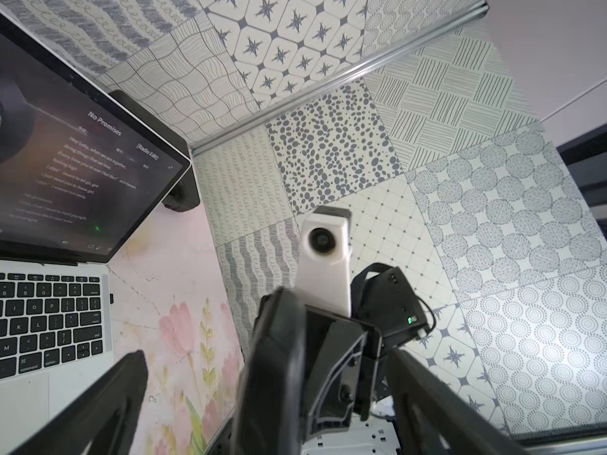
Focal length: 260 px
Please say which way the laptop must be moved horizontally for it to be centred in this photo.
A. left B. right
B.
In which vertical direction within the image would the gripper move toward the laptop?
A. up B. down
A.
